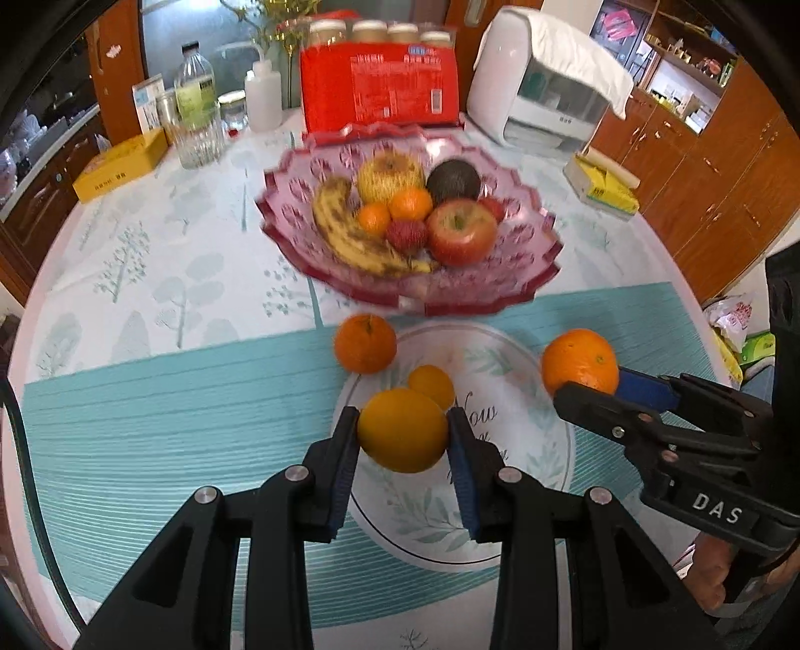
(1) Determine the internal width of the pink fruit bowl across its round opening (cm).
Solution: 26.0
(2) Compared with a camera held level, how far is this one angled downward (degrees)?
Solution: 58
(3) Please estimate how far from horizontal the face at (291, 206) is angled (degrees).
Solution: 47
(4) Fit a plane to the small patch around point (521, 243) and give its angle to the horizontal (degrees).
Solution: 46
